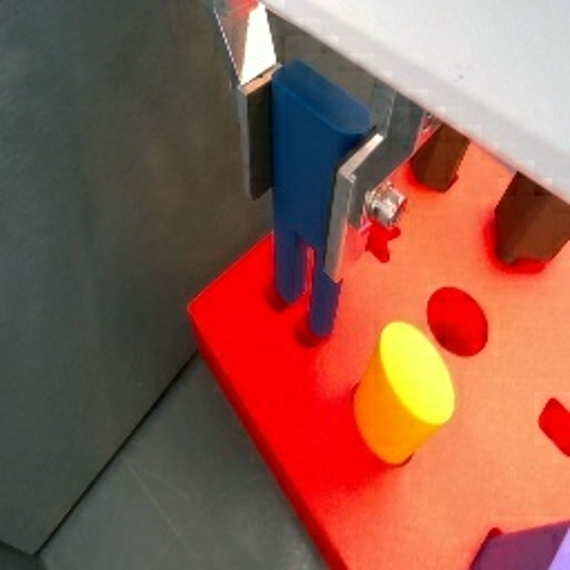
* **the surface at <50, 230> depth estimate:** 0.186 m
* **straight-line distance the surface at <246, 488> to the surface at <479, 45>:** 0.200 m
* **the surface at <246, 488> range from camera:** 0.209 m
* **viewer distance to the surface at <502, 317>:** 0.204 m
